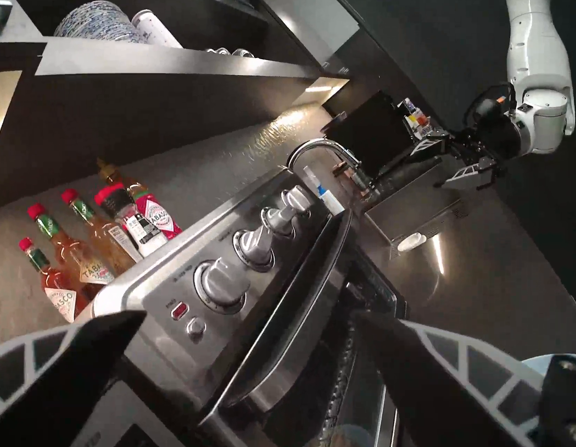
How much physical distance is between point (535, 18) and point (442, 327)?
0.559 m

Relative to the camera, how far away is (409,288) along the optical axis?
708 millimetres

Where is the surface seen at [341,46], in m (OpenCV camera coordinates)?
(0.445, -1.407, 2.660)

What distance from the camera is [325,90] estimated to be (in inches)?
94.25

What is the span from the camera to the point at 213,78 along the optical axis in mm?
759

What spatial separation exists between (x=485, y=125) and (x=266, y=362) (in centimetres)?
49.7

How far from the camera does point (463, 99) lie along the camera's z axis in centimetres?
98.9

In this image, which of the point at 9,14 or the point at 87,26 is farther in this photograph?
the point at 87,26

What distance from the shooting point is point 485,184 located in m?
0.504

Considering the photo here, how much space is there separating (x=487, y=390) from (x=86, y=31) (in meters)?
0.804

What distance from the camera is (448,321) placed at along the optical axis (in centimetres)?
53.0

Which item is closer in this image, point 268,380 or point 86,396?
point 86,396

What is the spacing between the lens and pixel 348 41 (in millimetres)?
2619

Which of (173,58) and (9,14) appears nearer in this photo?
(9,14)

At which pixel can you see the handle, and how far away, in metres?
[306,333], 0.260 metres

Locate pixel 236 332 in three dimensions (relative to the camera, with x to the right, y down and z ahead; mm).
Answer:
(-39, 87, 264)

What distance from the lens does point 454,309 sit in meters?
0.543

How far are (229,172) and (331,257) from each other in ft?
2.787
